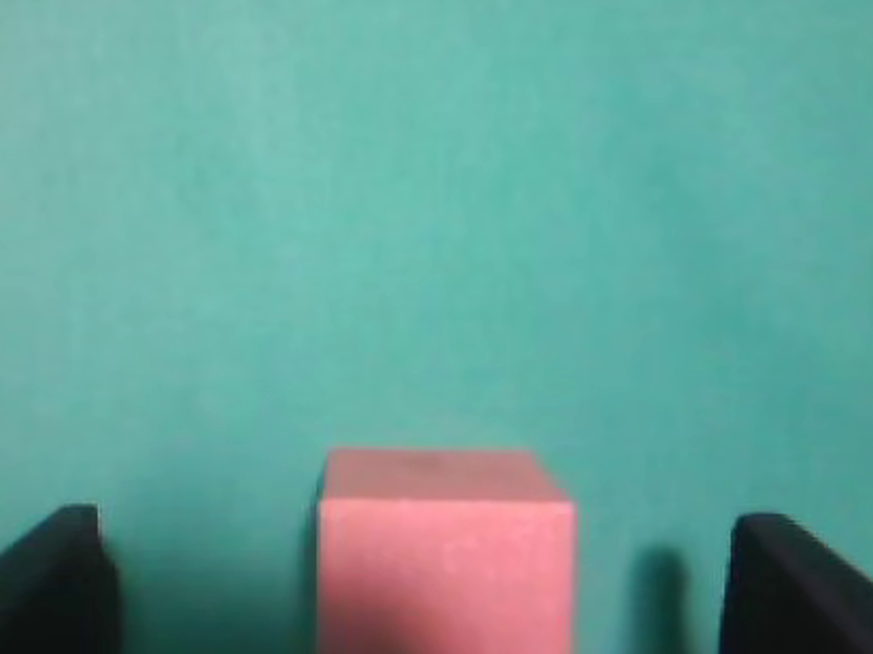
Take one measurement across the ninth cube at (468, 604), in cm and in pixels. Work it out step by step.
Physical span ≈ 3.0 cm
Edges: (317, 604), (574, 604)
Span in the image = 574 - 317 = 257 px
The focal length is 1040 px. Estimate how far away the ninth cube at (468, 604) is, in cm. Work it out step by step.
Distance = focal length × physical span / span in the image = 1040 × 3.0 / 257 = 12.1 cm
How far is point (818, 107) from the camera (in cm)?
15.2
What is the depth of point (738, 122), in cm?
15.1
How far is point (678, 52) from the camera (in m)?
0.150
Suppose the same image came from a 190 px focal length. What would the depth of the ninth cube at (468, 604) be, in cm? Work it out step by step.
Distance = focal length × physical span / span in the image = 190 × 3.0 / 257 = 2.2 cm
